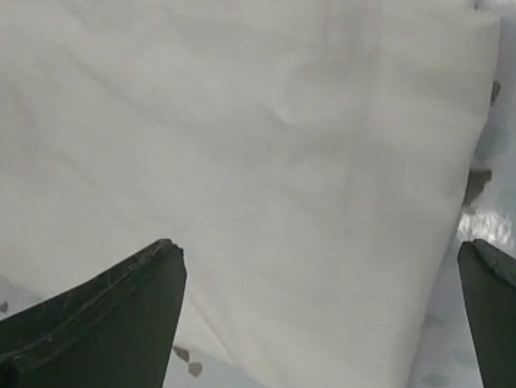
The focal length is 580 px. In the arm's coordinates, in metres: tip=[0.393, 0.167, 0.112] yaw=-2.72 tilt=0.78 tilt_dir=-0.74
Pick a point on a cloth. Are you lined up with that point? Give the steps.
Cloth: at (281, 123)
Where the gripper would land if it went straight down: (406, 190)
Gap right in the picture ~ -0.056 m
Gap up in the picture ~ 0.025 m
Picture right, in the arm's axes = (cos(yaw), sin(yaw)) = (cos(-2.72), sin(-2.72)) = (-0.912, -0.409)
Picture up, in the arm's axes = (-sin(yaw), cos(yaw)) = (0.409, -0.912)
Move = gap right * picture right + gap up * picture up = -0.056 * (-0.912, -0.409) + 0.025 * (0.409, -0.912) = (0.061, 0.000) m
Goal = tip + move = (0.393, 0.167) + (0.061, 0.000) = (0.454, 0.167) m
Length of the move = sqrt(0.061**2 + 0.000**2) = 0.061 m
Lined up (within 0.02 m)? 0.061 >= 0.02, so no
